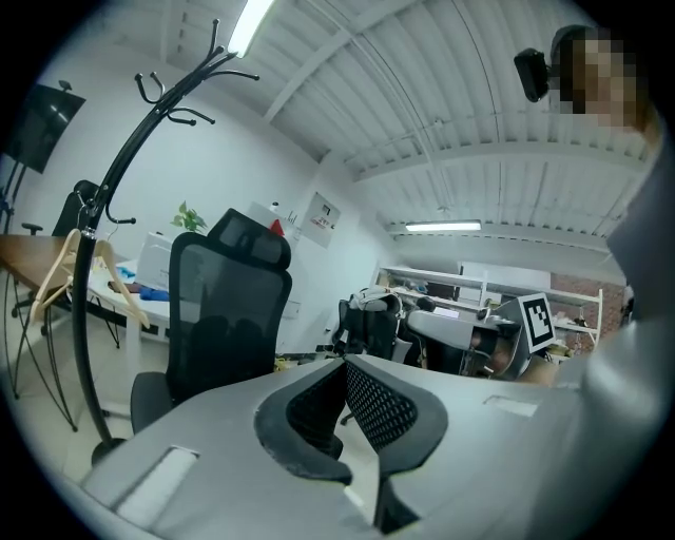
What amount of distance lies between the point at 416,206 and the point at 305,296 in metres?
2.358

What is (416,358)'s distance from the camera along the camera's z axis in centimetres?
118.0

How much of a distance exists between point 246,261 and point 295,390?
626 millimetres

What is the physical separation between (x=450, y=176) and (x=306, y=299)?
245.9 centimetres

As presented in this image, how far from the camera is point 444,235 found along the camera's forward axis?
298.8cm

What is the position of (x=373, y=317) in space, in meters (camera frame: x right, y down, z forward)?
(0.290, 0.398, 1.329)

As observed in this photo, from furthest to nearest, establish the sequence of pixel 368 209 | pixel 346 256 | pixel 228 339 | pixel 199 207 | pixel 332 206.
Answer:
pixel 368 209 → pixel 346 256 → pixel 332 206 → pixel 199 207 → pixel 228 339

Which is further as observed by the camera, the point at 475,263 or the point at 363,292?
the point at 475,263

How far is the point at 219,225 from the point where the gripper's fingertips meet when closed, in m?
0.542

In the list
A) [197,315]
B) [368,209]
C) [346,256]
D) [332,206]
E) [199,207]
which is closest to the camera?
[197,315]

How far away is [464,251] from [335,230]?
8.419ft

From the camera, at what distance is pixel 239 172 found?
1.366 m

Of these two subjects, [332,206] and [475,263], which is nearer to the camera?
[332,206]

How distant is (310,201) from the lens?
1.807 meters

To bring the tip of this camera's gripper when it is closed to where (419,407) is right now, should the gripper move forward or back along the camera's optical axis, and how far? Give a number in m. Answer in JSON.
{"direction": "back", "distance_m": 0.062}

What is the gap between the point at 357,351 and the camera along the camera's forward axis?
6.038 feet

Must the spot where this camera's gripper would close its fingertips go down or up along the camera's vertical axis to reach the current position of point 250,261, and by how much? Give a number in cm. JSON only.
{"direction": "up", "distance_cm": 9.8}

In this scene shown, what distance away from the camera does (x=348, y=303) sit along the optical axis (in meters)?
2.030

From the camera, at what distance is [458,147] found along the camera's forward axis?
3.975 ft

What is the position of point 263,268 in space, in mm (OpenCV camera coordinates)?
(-327, -15, 637)

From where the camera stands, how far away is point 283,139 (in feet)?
5.258

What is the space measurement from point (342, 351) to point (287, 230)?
161.5cm

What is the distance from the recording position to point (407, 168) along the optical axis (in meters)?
1.638

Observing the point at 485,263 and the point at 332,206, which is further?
the point at 485,263

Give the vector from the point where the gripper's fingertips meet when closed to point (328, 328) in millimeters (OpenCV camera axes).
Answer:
(-192, 837, 2307)

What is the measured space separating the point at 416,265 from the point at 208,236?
163.39 inches

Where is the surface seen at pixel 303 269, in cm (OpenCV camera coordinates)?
(-44.2, -3.0, 187.0)
